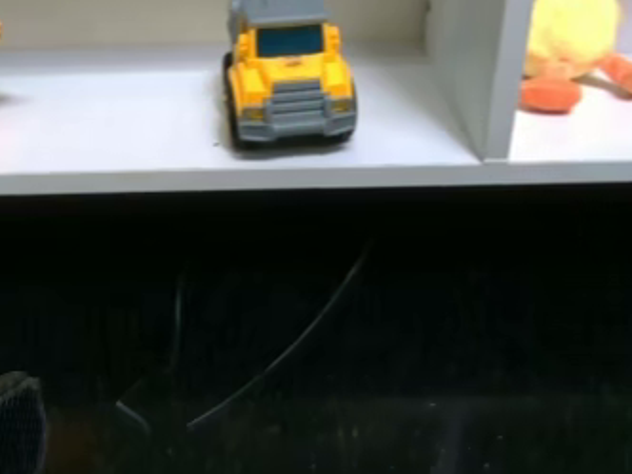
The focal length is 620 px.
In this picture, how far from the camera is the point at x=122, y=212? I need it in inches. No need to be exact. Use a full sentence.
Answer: The estimated depth of the point at x=122, y=212 from the camera is 17 in.
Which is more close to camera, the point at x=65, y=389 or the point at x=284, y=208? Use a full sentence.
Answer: Between the point at x=65, y=389 and the point at x=284, y=208, the one more in the foreground is the point at x=65, y=389.
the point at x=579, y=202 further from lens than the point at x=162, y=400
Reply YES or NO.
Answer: YES
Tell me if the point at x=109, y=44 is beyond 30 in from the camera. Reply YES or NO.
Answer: NO
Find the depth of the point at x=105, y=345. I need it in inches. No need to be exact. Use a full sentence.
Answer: In this image, the depth of the point at x=105, y=345 is roughly 13 in.
